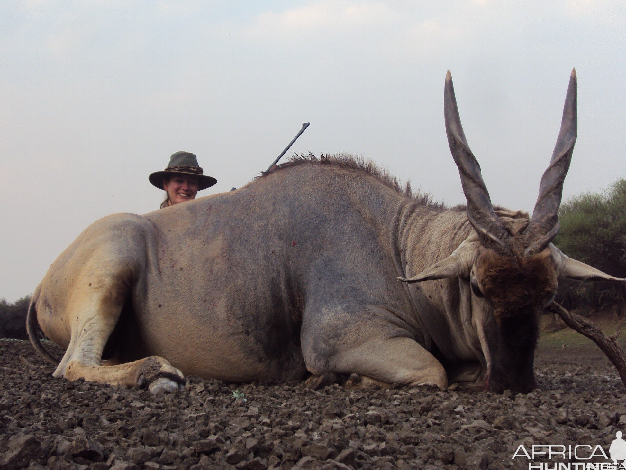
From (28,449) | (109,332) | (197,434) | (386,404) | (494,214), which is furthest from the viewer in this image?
(109,332)

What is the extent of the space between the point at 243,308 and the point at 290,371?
0.66m

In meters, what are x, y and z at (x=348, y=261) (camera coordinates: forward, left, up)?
(4.72, -0.30, -0.22)

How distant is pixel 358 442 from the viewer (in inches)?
87.8

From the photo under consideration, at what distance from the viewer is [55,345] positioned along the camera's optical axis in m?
10.5

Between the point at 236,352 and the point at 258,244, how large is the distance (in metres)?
0.95

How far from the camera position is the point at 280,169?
5.41 metres

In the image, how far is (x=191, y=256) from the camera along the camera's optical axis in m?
5.03

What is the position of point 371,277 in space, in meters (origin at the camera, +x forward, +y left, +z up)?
(4.69, -0.49, -0.35)

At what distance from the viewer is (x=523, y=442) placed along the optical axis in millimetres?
2351

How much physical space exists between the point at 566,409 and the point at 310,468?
1.90m

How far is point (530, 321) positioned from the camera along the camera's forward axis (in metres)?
3.64

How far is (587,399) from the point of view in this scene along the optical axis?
365cm

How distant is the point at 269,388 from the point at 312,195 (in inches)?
67.9

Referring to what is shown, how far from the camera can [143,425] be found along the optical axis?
2351mm

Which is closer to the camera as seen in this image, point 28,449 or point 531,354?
point 28,449

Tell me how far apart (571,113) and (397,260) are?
1.80 metres

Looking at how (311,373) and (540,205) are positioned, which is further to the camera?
(311,373)

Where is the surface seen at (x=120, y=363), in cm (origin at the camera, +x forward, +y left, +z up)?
(496, 169, -113)

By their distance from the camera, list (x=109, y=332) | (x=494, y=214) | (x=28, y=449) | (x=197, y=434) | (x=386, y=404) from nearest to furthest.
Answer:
(x=28, y=449) → (x=197, y=434) → (x=386, y=404) → (x=494, y=214) → (x=109, y=332)

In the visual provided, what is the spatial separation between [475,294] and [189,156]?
5.96 meters

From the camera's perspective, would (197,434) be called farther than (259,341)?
No

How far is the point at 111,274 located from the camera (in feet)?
15.7
